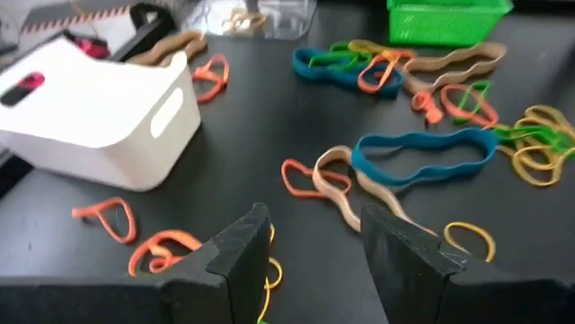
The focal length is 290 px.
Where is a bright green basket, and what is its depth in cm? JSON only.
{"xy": [428, 22], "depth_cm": 39.8}
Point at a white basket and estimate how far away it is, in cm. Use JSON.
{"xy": [102, 126], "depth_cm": 36.2}
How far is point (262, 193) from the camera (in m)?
0.293
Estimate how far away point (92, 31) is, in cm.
236.1
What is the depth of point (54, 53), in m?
0.343
